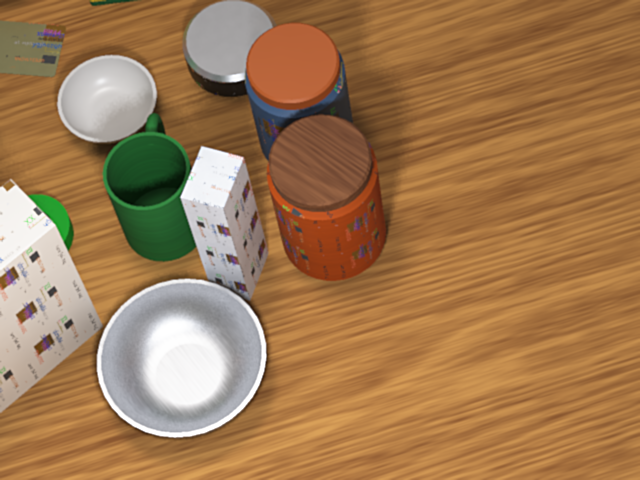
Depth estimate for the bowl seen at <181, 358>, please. It's about 1.63 meters away.
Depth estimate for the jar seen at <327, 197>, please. It's about 1.53 meters away.
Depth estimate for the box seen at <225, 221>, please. It's about 1.52 meters away.
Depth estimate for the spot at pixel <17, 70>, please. It's about 1.77 meters away.
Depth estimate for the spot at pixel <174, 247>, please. It's about 1.65 meters away.
